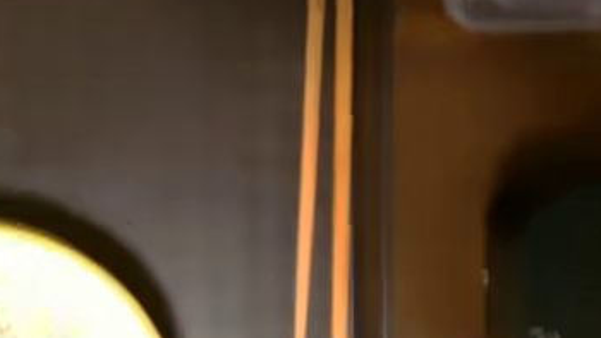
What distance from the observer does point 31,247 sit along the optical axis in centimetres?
23.1

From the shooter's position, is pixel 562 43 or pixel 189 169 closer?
pixel 189 169

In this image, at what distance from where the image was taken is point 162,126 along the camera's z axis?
24.6 cm

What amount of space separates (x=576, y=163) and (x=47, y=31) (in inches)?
9.96

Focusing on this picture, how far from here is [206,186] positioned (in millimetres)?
252

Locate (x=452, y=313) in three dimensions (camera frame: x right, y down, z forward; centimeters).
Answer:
(7.3, 7.1, 28.0)

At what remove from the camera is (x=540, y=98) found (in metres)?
0.279

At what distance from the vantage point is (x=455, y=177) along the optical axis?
274 mm

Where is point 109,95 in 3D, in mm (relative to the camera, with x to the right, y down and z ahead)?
(-85, -33, 241)

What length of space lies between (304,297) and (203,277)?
49 millimetres

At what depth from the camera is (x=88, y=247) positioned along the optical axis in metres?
0.244

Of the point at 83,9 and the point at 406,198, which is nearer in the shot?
the point at 83,9

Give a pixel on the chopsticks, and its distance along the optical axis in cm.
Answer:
(313,119), 25.9 cm

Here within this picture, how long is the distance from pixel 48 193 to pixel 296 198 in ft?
0.369

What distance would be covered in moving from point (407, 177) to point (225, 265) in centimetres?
9.5

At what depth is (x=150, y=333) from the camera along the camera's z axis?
9.55 inches

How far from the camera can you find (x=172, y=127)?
0.811ft
